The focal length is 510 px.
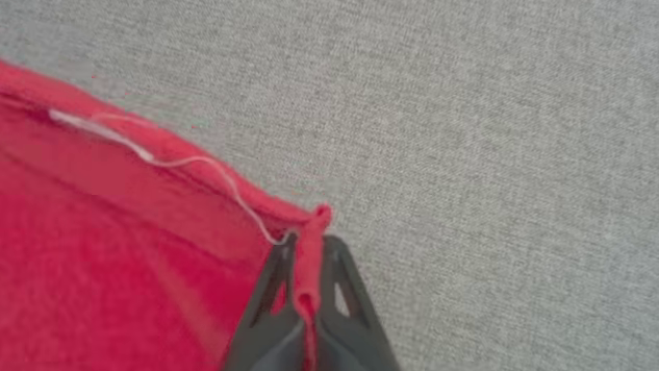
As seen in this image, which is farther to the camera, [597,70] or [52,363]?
[597,70]

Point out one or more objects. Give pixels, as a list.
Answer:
- loose white thread (176,159)

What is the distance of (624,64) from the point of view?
0.191 meters

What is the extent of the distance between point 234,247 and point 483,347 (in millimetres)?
83

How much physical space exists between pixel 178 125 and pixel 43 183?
1.93 inches

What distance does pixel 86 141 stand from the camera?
0.544 ft

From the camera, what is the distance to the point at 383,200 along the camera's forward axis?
171 millimetres

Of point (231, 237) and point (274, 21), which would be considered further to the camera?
point (274, 21)

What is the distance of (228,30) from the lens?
0.613 feet

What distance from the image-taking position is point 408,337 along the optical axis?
161mm

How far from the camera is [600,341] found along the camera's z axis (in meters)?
0.163

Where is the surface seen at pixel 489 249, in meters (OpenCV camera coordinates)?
(0.051, 0.021, 0.169)

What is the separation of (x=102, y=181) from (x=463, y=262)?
4.74 inches

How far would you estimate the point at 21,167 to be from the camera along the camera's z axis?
6.52 inches

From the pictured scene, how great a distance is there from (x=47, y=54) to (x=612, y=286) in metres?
0.210

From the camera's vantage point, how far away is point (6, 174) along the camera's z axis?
165 millimetres

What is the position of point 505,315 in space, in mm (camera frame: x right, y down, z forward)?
(55, 41, 163)
